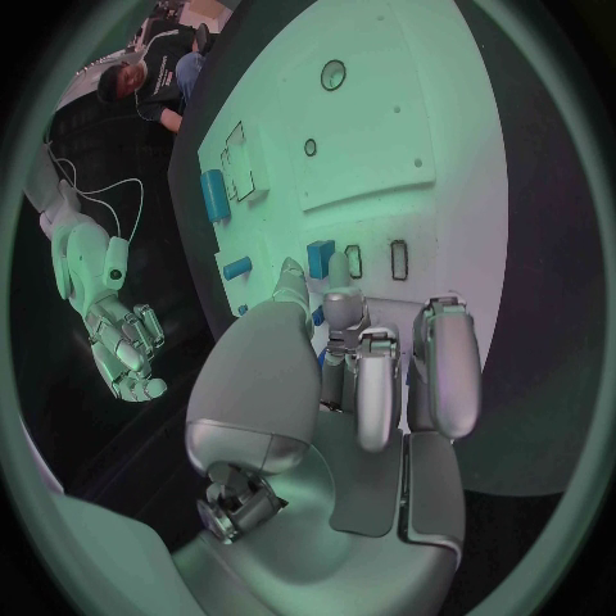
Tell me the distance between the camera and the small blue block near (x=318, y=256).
Around 4.9 inches.
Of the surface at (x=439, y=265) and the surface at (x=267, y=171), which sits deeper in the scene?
The surface at (x=267, y=171) is more distant.
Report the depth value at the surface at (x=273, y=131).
I'd estimate 5.4 inches.
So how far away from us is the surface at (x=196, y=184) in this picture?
Roughly 11.1 inches from the viewpoint.
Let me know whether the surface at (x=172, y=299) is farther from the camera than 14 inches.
yes
